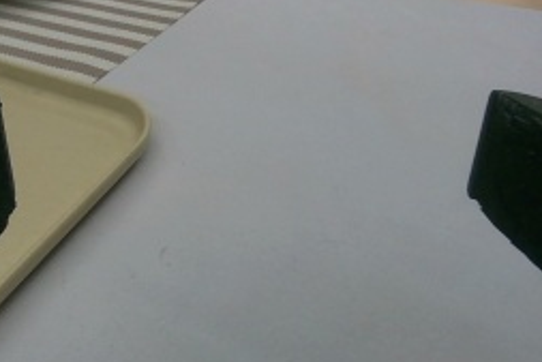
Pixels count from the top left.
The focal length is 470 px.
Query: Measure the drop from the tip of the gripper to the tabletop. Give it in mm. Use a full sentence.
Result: The fingertips are 82 mm off the tabletop.
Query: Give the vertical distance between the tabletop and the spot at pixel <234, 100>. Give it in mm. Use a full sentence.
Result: The spot at pixel <234, 100> is 0 mm above the tabletop.
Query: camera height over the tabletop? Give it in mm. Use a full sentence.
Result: The lens's height over the tabletop is 153 mm.
